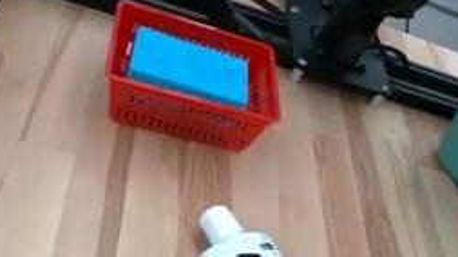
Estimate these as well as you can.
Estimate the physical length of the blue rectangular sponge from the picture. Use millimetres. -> 103 millimetres
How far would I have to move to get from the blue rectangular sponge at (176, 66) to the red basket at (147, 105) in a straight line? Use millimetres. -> 43 millimetres
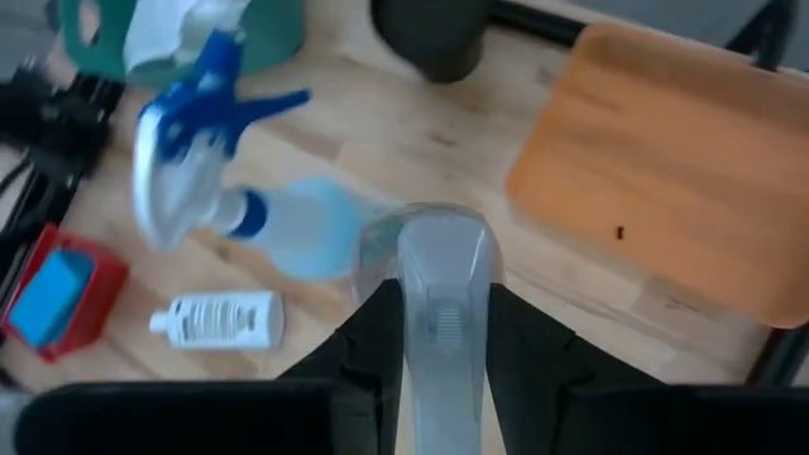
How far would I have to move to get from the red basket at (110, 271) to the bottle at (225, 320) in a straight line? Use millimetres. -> 198 millimetres
